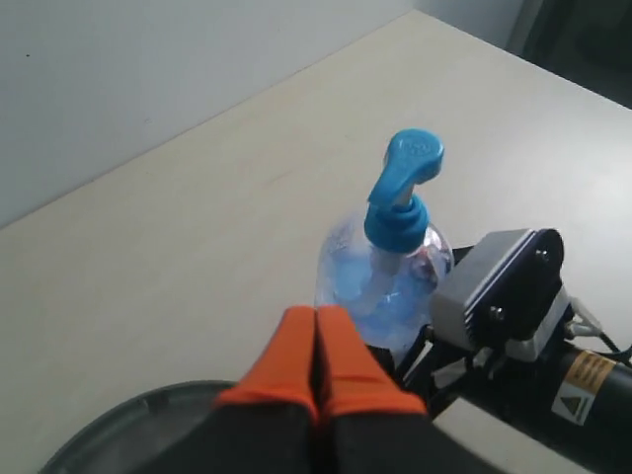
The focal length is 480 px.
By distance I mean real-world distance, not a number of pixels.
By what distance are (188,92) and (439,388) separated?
466mm

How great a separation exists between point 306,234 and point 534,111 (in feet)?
1.30

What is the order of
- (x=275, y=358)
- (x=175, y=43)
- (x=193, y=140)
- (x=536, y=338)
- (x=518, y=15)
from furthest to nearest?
(x=518, y=15) → (x=193, y=140) → (x=175, y=43) → (x=536, y=338) → (x=275, y=358)

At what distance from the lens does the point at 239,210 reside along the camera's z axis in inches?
21.39

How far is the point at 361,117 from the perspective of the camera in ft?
2.18

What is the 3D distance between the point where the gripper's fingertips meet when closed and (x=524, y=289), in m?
0.15

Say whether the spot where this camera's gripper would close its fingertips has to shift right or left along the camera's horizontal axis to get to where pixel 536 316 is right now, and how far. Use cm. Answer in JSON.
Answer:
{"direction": "right", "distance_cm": 10.3}

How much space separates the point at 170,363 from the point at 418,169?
0.990ft

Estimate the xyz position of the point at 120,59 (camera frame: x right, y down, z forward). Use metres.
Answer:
(-0.198, -0.159, 0.502)

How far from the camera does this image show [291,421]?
0.07 meters

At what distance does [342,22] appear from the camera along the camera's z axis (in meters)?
0.73

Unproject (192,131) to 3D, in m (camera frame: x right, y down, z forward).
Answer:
(-0.157, -0.107, 0.626)

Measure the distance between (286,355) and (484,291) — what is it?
0.518 feet

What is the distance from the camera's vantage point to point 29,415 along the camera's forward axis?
0.39 m

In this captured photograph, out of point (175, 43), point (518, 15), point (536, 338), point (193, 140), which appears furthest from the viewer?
point (518, 15)

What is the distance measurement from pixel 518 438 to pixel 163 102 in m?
0.50

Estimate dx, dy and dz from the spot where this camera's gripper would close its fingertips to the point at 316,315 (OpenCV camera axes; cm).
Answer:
(-0.1, -0.9, -1.0)

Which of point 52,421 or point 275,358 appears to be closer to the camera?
point 275,358

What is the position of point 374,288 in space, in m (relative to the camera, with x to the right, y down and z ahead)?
(0.036, 0.044, 0.290)

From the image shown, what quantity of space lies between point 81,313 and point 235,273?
144mm

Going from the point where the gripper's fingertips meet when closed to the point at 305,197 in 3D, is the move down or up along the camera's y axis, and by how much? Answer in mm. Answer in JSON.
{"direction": "up", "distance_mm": 52}

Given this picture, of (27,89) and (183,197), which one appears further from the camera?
(183,197)

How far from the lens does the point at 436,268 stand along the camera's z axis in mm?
282

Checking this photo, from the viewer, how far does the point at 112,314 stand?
45.3 cm

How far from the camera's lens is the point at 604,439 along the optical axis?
8.33 inches

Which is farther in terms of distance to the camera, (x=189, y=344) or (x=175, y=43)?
(x=175, y=43)

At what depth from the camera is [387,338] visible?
11.49 inches
